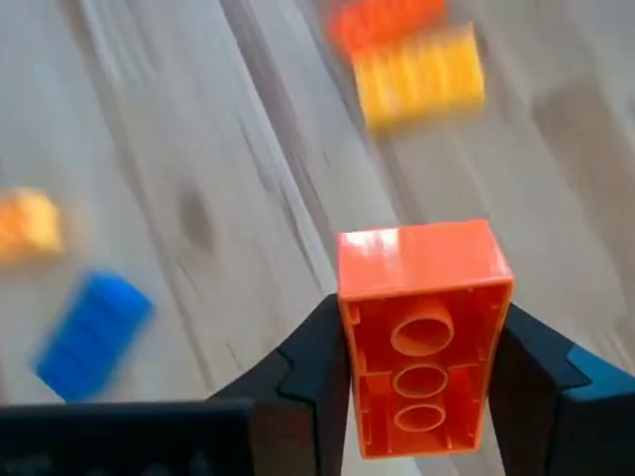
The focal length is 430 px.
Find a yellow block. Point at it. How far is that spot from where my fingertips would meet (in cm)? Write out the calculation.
Where the fingertips would meet: at (411, 312), depth ≈ 10.9 cm
Yellow block: at (420, 77), depth ≈ 22.2 cm
Ahead = object depth − fingertip depth = 22.2 − 10.9 = 11.3 cm
Right of the fingertips ≈ 1.6 cm
Down from the fingertips ≈ -10.3 cm
Total distance = √(ahead² + right² + down²) = √(11.3² + 1.6² + (-10.3)²) = 15.4 cm
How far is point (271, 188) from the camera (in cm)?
24.8
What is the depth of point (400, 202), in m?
0.23
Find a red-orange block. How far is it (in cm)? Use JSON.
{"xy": [372, 21], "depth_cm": 23.1}
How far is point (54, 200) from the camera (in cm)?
27.2
